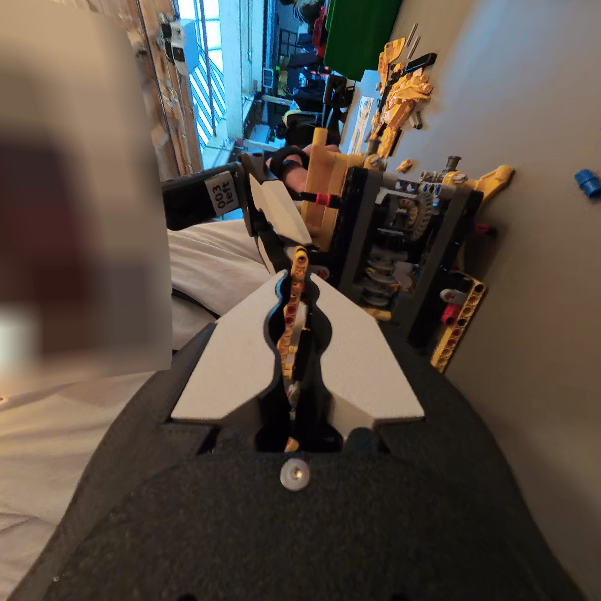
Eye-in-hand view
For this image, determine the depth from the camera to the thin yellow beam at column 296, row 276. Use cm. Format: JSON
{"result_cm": 14}

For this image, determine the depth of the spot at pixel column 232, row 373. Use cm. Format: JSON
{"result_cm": 8}

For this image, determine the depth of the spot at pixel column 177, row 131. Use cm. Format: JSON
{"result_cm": 469}

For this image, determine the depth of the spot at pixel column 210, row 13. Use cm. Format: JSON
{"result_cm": 476}

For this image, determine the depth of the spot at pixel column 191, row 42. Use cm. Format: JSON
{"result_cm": 381}

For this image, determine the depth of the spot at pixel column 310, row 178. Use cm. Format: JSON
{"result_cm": 16}

